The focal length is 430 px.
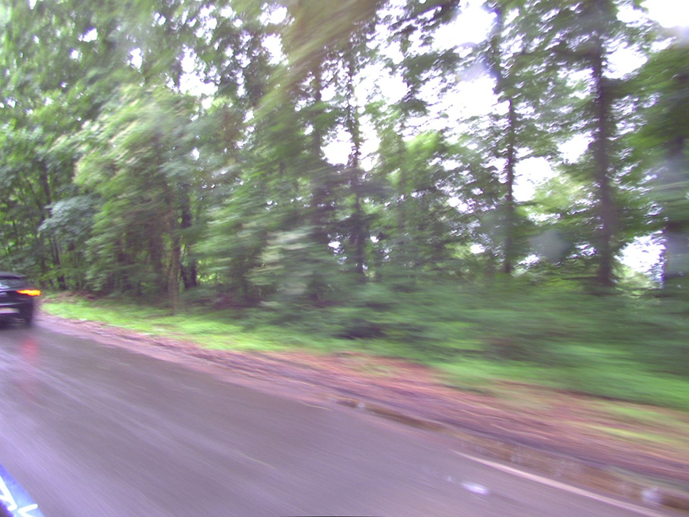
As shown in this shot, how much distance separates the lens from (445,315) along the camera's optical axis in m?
7.91

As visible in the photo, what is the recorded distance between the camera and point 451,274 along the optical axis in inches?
481

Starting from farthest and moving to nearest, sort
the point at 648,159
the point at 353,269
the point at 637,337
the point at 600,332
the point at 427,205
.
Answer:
the point at 427,205 → the point at 648,159 → the point at 353,269 → the point at 637,337 → the point at 600,332

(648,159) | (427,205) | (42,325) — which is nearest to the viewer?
(42,325)

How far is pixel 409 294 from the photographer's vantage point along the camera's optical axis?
9.31 metres

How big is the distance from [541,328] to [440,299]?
1.92 metres

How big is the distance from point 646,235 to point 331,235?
10867 millimetres

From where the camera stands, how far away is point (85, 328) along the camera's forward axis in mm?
11638

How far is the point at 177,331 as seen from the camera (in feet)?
36.9

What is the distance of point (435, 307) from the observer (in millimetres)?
7959

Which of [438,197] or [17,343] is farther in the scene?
[438,197]

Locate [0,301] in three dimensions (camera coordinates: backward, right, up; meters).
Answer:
(-9.74, -7.97, -0.96)

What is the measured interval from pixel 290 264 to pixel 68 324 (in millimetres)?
7805

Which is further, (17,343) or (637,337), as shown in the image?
(17,343)

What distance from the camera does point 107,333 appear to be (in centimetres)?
1062

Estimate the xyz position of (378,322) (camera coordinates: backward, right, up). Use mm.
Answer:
(-8227, 640, -1183)

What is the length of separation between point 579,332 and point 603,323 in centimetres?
112

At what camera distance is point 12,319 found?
985 centimetres

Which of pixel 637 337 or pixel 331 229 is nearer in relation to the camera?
pixel 637 337

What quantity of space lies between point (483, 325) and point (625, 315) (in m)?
3.29

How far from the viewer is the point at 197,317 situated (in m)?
13.4

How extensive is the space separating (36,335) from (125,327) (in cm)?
203

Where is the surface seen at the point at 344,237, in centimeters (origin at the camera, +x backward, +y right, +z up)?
(-1242, 0, 60)
